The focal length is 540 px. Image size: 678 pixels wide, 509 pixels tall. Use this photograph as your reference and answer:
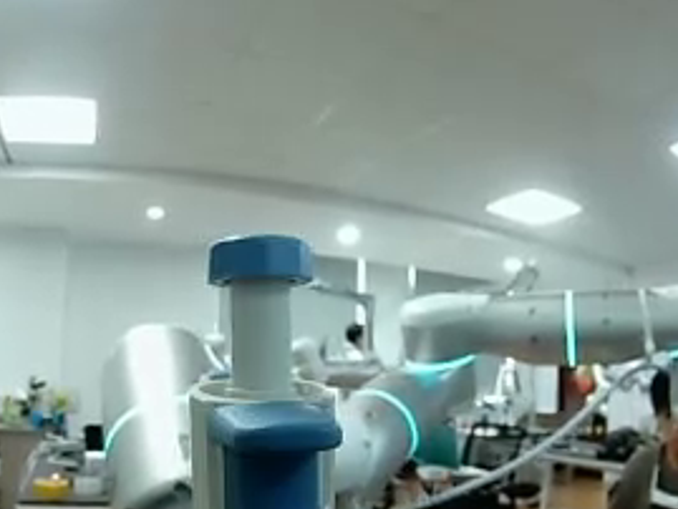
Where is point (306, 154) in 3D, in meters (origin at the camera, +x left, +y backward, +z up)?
(0.209, -3.652, 0.690)

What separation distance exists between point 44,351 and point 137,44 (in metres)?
3.357

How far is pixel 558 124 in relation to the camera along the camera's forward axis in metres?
2.976

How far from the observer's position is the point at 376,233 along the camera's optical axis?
5.139m

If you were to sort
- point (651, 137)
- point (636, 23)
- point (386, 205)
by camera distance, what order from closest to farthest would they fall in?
point (636, 23), point (651, 137), point (386, 205)

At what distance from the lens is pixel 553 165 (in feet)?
11.710

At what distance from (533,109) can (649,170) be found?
123.9cm

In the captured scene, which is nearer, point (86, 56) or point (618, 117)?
point (86, 56)

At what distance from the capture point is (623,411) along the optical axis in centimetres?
443.2

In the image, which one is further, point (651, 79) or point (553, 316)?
point (651, 79)

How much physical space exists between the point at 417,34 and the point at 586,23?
75.3 cm

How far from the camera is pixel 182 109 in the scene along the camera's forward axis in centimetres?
291.3

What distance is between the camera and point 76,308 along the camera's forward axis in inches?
183.00

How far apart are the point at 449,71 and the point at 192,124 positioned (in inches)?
60.22

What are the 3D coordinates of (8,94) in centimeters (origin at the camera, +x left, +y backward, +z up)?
(171.2, -243.3, 97.5)

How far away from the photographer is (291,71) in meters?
2.588

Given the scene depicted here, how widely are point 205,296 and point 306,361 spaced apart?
148.22 inches

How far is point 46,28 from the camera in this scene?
1.970 meters

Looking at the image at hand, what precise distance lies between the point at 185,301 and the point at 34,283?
1.530m

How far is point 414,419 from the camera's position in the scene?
60.7cm

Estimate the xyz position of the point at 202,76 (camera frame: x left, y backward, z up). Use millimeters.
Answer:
(653, -2589, 936)

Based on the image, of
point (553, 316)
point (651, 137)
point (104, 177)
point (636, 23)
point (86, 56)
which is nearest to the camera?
point (553, 316)

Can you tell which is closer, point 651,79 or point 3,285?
point 651,79
